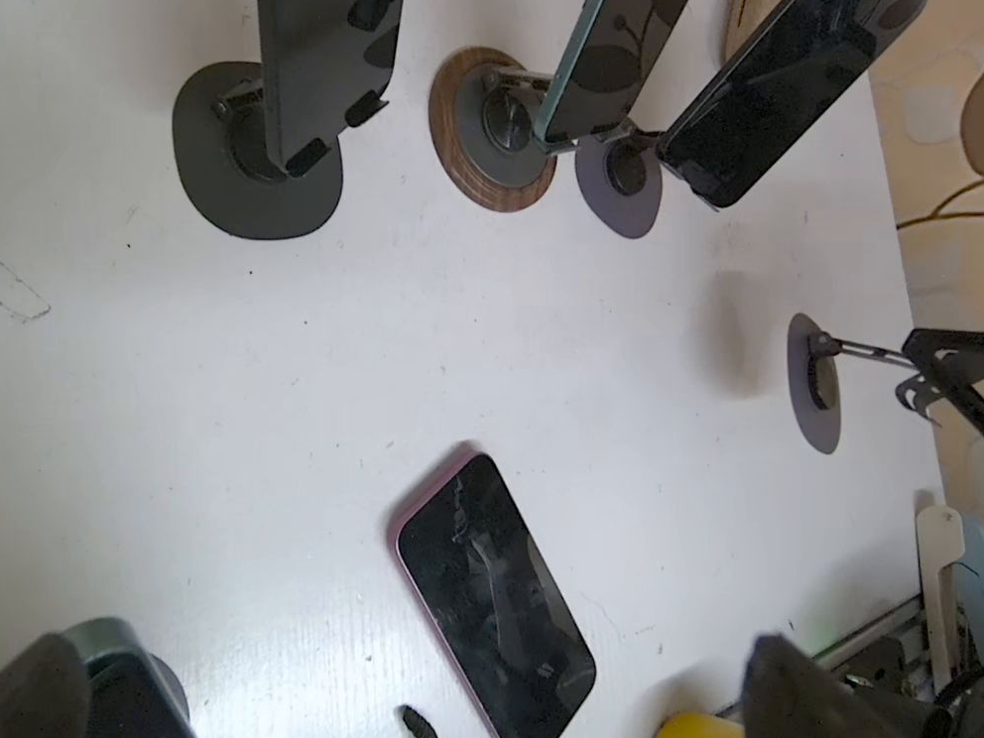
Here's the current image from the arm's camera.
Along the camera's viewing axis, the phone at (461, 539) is 33 cm out.
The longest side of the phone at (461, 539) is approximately 15 cm.
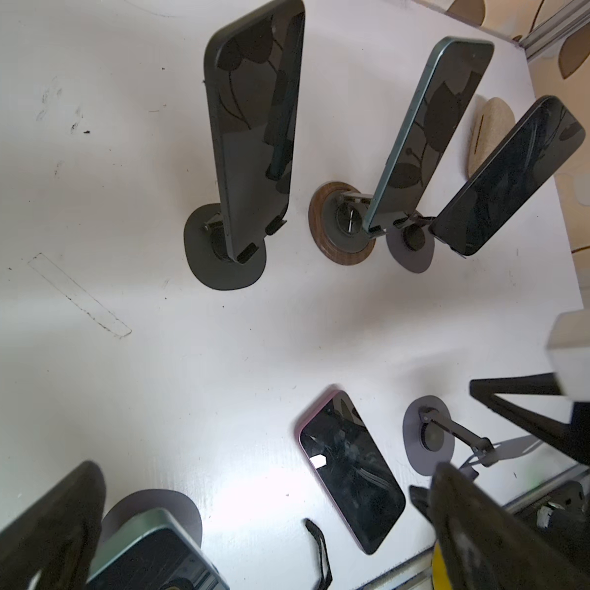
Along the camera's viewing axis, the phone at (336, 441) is 33 cm out.
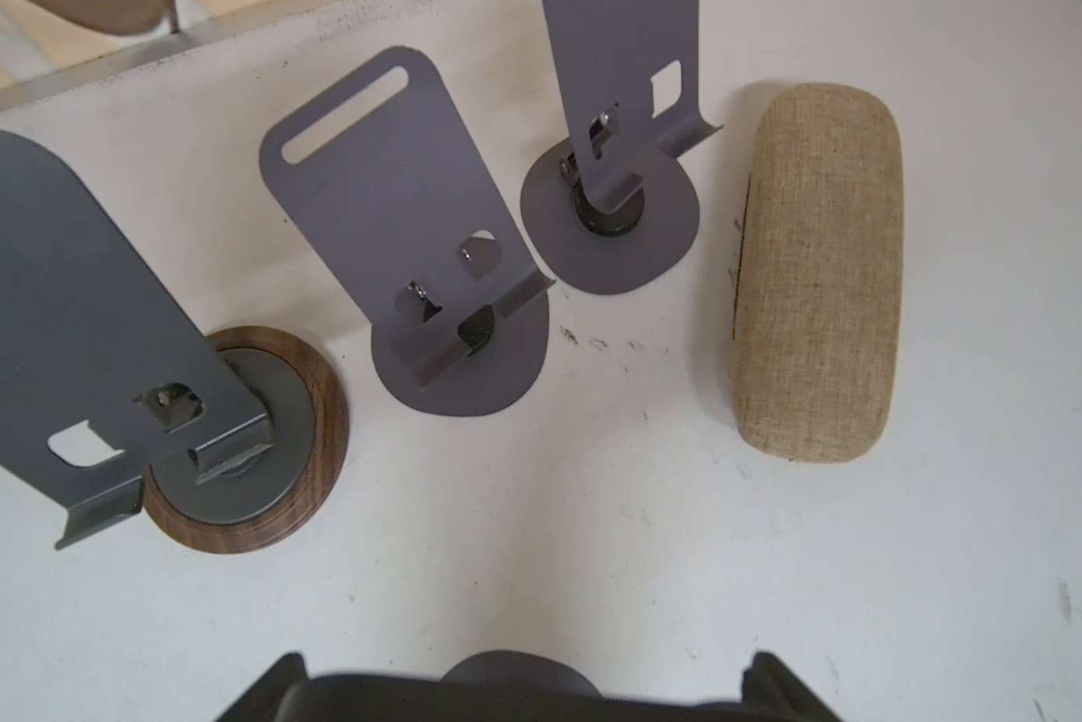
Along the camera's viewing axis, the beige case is 22 cm out.
